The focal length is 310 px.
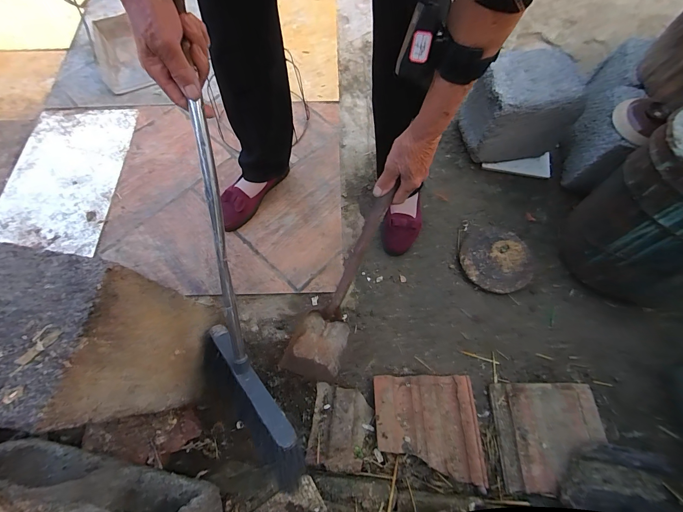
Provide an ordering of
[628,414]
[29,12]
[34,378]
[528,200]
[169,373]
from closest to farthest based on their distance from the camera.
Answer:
[34,378], [169,373], [628,414], [528,200], [29,12]

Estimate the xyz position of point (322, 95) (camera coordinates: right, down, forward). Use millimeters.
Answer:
(-56, -490, 945)

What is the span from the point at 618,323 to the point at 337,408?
26.74 inches

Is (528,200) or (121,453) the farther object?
(528,200)

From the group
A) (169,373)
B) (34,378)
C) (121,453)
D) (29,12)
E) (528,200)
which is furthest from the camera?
(29,12)

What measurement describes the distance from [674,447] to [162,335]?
986mm

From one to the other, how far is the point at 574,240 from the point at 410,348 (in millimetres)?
461

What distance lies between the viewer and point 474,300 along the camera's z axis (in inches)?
29.41

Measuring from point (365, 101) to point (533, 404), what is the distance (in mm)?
896

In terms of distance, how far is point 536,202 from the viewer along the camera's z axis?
83.9 cm

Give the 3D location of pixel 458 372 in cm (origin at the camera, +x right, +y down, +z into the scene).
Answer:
(25.5, 25.4, 67.8)

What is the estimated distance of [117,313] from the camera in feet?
1.235

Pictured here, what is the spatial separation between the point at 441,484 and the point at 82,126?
49.87 inches

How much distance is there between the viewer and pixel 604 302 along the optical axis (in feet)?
2.402

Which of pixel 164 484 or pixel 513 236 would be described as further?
pixel 513 236

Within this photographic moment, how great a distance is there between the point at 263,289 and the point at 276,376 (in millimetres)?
195

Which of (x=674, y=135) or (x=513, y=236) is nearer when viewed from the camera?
(x=674, y=135)

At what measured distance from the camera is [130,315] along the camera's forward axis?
15.71 inches

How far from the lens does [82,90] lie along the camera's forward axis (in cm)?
94.4

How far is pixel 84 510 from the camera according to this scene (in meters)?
0.395

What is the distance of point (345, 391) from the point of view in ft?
2.124

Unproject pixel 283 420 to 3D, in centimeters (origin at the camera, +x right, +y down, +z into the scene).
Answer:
(-8.9, 25.3, 47.8)

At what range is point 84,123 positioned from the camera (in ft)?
2.924
